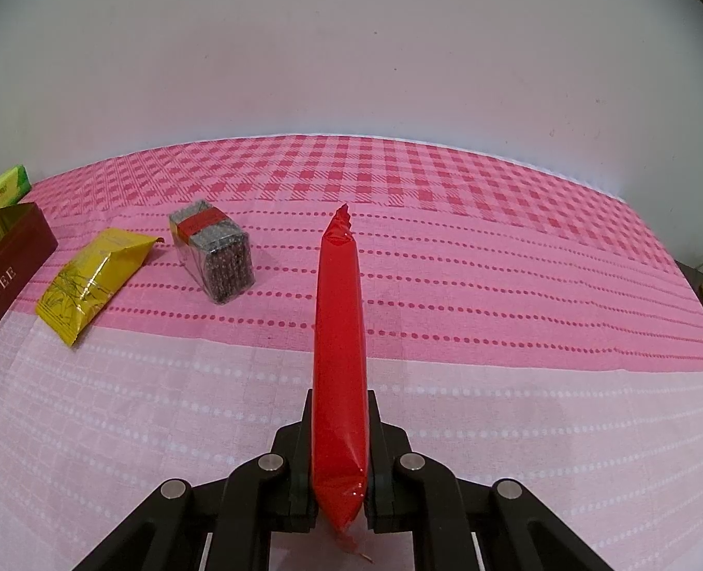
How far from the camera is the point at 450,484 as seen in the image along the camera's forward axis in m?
0.064

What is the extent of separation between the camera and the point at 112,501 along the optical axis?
82 mm

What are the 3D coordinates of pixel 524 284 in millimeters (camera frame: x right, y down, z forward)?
(112, -3, 186)

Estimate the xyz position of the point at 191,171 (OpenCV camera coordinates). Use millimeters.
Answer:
(-165, -124, 291)

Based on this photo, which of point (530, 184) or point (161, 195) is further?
point (530, 184)

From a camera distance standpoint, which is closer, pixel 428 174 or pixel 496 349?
pixel 496 349

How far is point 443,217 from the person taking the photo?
0.767 feet

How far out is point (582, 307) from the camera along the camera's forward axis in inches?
6.91

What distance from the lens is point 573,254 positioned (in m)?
0.218

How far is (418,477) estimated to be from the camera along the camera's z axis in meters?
0.067

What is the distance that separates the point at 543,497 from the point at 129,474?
177mm

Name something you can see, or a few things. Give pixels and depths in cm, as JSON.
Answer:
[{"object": "red packet", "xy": [340, 341], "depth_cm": 8.7}, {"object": "pink tablecloth", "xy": [498, 289], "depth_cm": 18.1}]

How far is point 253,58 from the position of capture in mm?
294

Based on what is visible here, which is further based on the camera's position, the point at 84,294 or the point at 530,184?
the point at 530,184

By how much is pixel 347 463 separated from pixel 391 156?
30.8cm

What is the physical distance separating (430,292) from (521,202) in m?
0.175

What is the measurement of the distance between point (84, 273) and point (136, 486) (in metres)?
0.139

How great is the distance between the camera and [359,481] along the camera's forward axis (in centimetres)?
6.6
